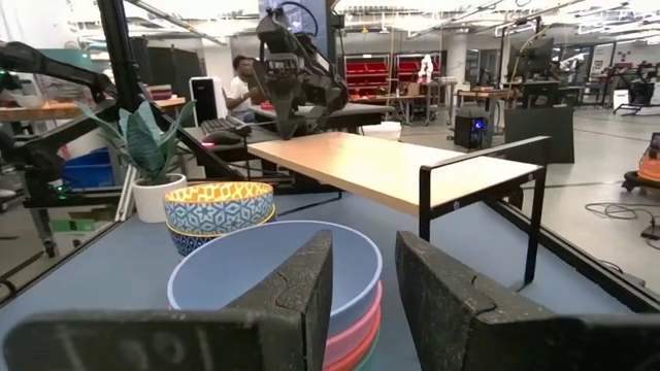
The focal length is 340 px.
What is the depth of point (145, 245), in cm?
56.9
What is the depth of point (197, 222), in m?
0.332
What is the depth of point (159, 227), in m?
0.641
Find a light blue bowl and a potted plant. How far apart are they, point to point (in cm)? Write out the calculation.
Light blue bowl: pixel (228, 266), depth ≈ 28.7 cm
Potted plant: pixel (145, 147), depth ≈ 61.1 cm
Gap across the image ≈ 29.2 cm
Depth gap = 61.1 - 28.7 = 32.4 cm
Total distance = √(gap across the image² + depth gap²) = √(29.2² + 32.4²) = 43.6 cm
